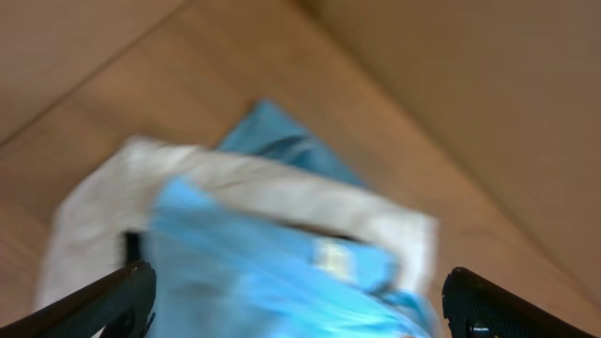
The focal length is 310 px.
In this wrist-cam shot, is the small pale tag on the left or the right side of the fingers?
Right

How far forward until the jaws are level with the small pale tag?
About 97 mm

